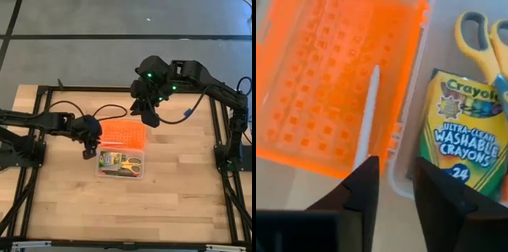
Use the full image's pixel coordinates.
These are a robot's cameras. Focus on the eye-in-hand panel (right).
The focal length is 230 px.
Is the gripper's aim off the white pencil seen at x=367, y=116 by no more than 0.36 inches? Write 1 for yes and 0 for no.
0

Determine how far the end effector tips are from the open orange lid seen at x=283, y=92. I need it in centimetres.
16.6

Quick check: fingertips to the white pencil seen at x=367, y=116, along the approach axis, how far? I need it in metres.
0.120

